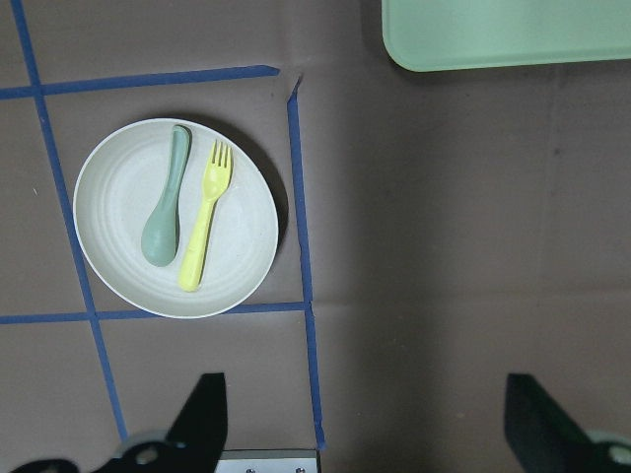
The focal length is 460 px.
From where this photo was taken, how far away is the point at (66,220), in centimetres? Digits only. 48.2
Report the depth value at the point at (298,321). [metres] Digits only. 0.507
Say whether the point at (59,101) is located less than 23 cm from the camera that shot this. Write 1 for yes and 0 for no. 0
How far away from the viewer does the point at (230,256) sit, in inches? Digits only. 19.0
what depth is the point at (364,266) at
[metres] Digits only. 0.482
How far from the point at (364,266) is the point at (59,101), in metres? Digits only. 0.338
